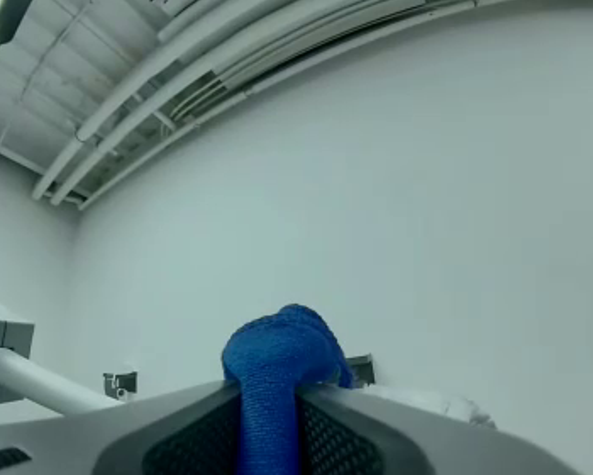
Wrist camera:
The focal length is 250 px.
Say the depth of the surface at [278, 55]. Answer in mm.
1301
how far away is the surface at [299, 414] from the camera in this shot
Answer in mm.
86
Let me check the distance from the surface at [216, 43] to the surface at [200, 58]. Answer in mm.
118
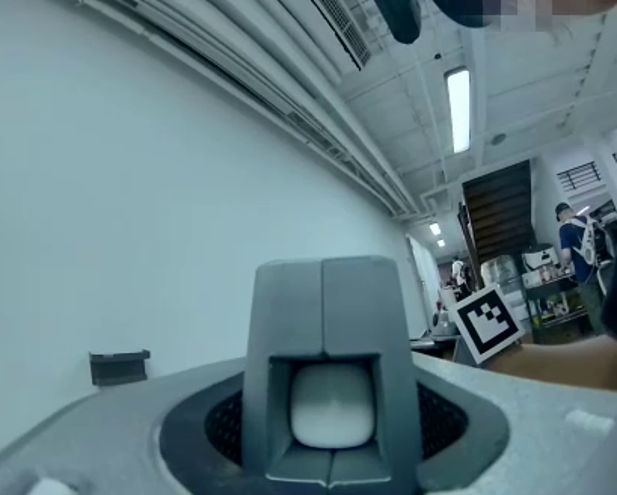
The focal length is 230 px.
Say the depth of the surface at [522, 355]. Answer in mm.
158
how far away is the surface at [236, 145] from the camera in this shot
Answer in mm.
1258
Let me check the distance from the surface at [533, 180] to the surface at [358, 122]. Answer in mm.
3560
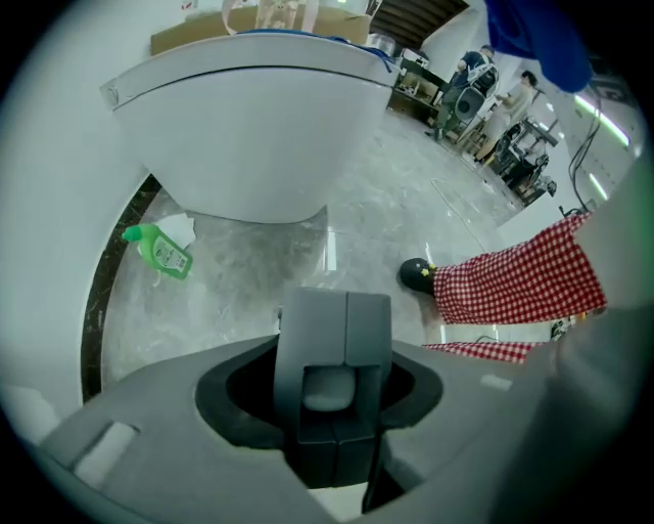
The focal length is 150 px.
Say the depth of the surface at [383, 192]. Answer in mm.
696
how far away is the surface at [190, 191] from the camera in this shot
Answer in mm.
373
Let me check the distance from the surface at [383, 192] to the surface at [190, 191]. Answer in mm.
791
